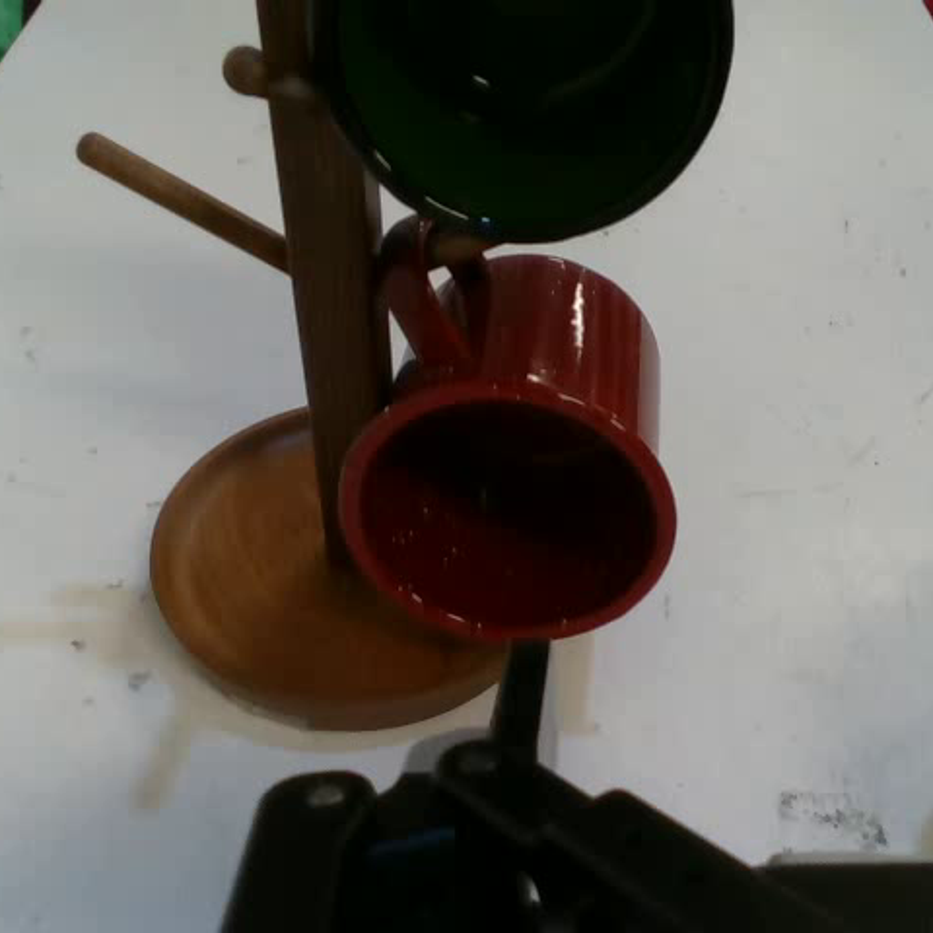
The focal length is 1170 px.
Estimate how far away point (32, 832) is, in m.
0.36
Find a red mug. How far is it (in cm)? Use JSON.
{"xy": [510, 510], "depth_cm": 42.1}
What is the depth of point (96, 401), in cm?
50.4
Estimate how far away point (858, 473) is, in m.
0.50
